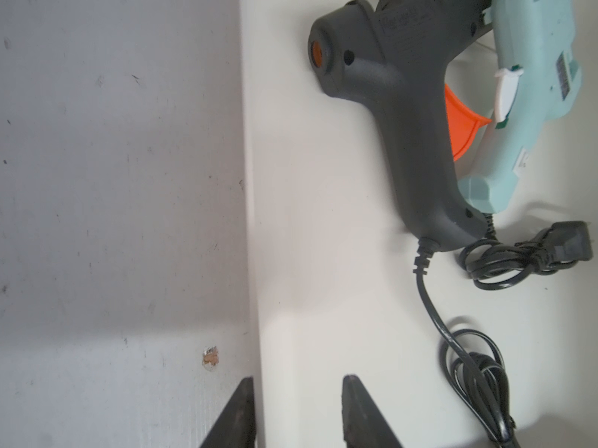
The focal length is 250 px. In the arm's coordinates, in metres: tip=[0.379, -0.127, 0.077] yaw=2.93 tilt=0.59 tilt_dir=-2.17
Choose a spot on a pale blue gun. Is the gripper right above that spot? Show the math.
Pale blue gun: pixel (539, 75)
Where the gripper would land: (254, 329)
Offset right in the picture ~ 0.153 m
Offset up in the picture ~ 0.135 m
Picture right, in the arm's axes = (cos(yaw), sin(yaw)) = (cos(2.93), sin(2.93)) = (-0.978, 0.210)
Picture up, in the arm's axes = (-sin(yaw), cos(yaw)) = (-0.210, -0.978)
Move = offset right * picture right + offset up * picture up = 0.153 * (-0.978, 0.210) + 0.135 * (-0.210, -0.978) = (-0.178, -0.100) m
New position = tip + move = (0.379, -0.127) + (-0.178, -0.100) = (0.201, -0.227) m
Length of the move = sqrt((-0.178)**2 + (-0.100)**2) = 0.204 m
Lined up (within 0.02 m)? 0.204 >= 0.02, so no
